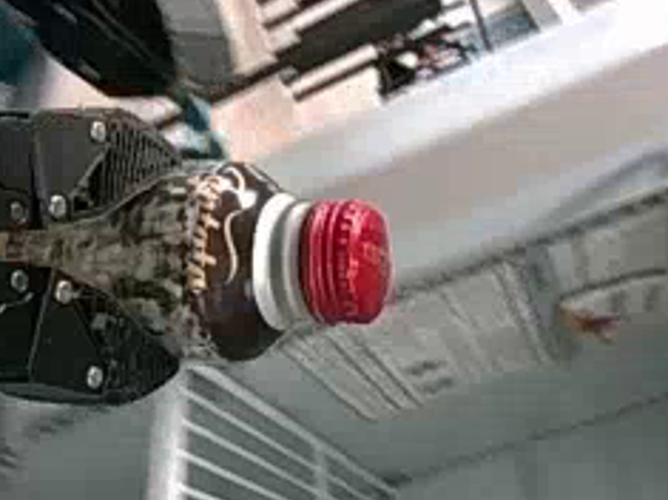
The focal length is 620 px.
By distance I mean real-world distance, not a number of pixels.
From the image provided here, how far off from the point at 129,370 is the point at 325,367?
24.4 centimetres

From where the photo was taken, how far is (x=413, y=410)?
46.0cm

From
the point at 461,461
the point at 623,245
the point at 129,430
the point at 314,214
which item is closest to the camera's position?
the point at 314,214

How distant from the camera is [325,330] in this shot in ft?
1.19

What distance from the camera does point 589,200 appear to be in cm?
29.7

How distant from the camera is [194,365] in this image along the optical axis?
0.34m

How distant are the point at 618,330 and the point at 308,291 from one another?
0.33 meters

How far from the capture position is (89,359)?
0.15m

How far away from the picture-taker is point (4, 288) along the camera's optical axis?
13.2cm

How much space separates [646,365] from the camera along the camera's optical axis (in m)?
0.45

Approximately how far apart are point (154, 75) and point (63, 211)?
105 mm

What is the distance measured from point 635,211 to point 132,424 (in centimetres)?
33.4

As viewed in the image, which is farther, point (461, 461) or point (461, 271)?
point (461, 461)

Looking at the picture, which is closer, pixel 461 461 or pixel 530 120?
pixel 530 120

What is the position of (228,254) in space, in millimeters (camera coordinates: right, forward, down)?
(-24, 142, 1)

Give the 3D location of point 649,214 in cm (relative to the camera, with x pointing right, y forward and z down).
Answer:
(16.4, 31.0, -1.8)

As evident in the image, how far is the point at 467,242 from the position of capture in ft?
1.02

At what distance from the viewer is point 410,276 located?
1.075ft

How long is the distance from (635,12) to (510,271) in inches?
5.62

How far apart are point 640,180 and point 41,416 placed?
36.9 centimetres

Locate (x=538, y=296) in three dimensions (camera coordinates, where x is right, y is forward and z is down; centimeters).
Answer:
(12.1, 35.9, 2.8)

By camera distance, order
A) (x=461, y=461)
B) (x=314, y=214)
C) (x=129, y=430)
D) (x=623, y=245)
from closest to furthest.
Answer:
1. (x=314, y=214)
2. (x=623, y=245)
3. (x=129, y=430)
4. (x=461, y=461)

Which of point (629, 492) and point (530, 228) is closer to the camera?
point (530, 228)
